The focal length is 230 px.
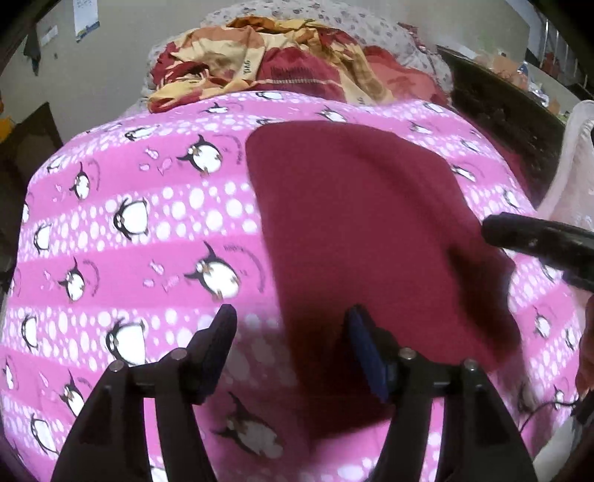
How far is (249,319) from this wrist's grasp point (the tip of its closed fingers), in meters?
0.064

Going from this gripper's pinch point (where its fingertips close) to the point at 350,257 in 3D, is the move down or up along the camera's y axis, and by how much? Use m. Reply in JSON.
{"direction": "up", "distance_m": 0.029}

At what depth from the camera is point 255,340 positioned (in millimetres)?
168

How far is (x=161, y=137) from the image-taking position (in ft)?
0.736

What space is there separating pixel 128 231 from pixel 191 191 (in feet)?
0.297

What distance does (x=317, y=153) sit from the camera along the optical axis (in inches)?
7.34

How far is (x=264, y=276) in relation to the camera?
20.0cm

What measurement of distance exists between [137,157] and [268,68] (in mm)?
521

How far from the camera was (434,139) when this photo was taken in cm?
32.7

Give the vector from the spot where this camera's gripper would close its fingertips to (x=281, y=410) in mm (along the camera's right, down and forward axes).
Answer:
(-8, 82, 4)

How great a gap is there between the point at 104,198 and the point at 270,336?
0.843ft

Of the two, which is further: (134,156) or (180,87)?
(180,87)

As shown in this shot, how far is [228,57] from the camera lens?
1.400 ft

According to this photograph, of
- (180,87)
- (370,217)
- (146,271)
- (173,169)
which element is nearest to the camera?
(370,217)

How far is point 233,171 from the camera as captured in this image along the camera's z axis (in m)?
0.228

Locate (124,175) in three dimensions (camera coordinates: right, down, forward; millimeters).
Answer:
(-203, -87, 209)

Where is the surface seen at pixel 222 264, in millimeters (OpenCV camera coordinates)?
(-66, 15, 203)

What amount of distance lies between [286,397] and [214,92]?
0.477 meters

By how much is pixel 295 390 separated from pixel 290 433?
0.035 meters

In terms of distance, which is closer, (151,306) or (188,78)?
(151,306)

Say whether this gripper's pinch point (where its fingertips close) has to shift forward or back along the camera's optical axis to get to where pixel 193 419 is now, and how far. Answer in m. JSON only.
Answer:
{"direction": "back", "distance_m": 0.084}

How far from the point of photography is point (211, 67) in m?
0.415

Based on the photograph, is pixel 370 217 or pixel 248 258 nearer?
pixel 370 217

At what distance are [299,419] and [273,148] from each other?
0.227 meters

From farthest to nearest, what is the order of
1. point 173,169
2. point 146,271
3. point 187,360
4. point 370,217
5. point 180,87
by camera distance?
point 180,87, point 173,169, point 146,271, point 370,217, point 187,360

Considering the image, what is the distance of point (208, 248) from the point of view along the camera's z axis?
21.0cm

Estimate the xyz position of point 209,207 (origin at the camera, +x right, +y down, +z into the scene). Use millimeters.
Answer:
(-87, -43, 223)
